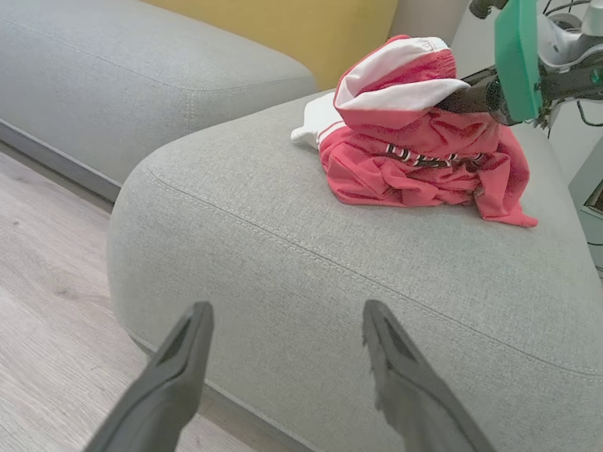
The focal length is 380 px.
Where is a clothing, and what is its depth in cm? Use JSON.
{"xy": [416, 139], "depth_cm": 36.1}
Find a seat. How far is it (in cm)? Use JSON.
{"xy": [347, 294], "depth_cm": 33.8}
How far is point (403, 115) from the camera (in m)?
0.344
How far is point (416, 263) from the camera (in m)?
0.347
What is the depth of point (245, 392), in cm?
43.8
